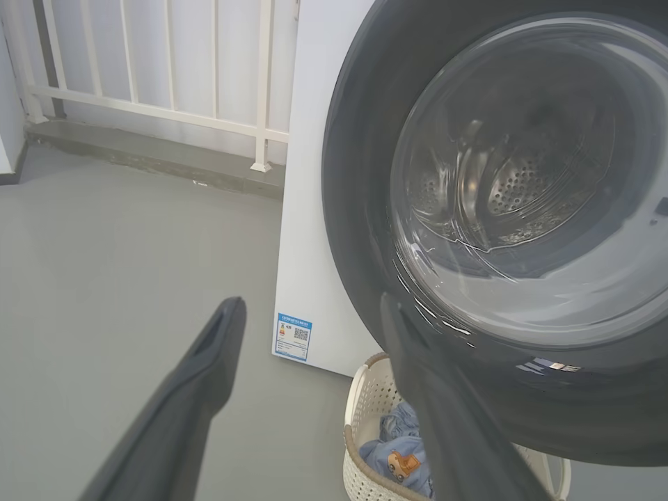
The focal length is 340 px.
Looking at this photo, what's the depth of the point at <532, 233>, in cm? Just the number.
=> 49.2
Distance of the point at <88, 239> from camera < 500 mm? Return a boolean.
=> false
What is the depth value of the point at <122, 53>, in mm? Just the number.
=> 1193
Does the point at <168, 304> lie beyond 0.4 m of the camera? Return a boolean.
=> true
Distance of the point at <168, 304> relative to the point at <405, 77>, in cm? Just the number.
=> 69.2
